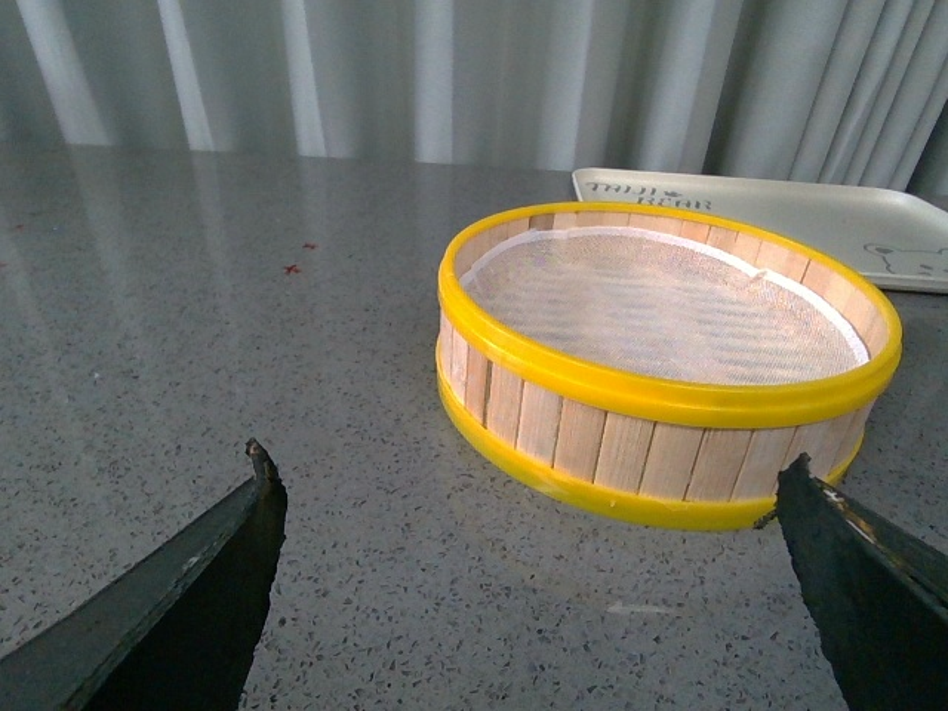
> Sideways adjustment for the yellow-rimmed steamer basket seen at column 667, row 391? A rough figure will do.
Right by 0.06 meters
> Report the distance the yellow-rimmed steamer basket seen at column 667, row 391 lies ahead of the fingertips along the gripper's heading. A rough figure will do.
Around 0.10 meters
